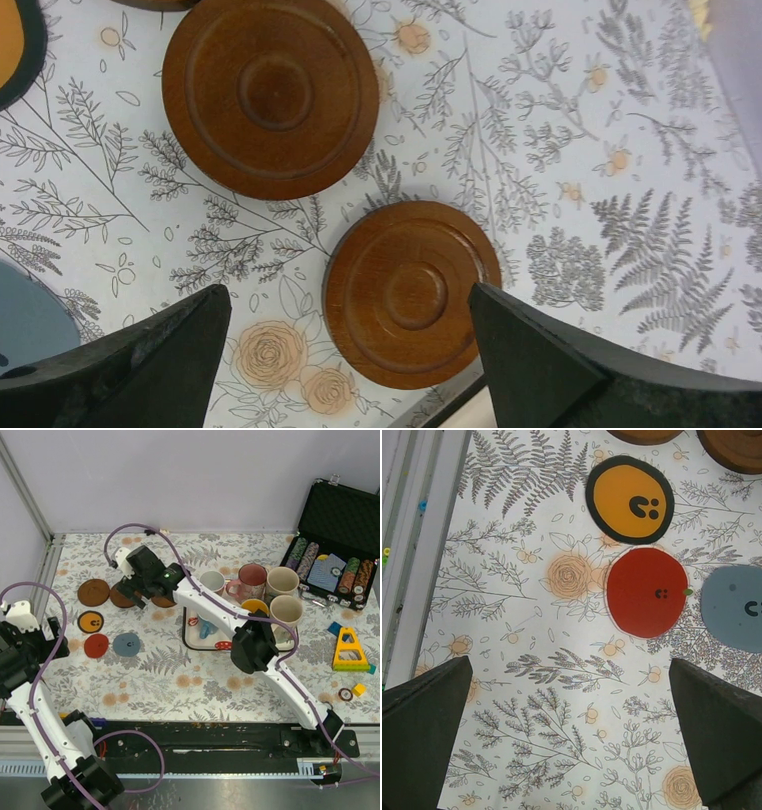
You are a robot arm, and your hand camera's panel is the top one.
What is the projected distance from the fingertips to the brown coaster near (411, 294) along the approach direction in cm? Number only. 5.6
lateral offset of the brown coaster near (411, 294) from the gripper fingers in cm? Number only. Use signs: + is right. +3.6
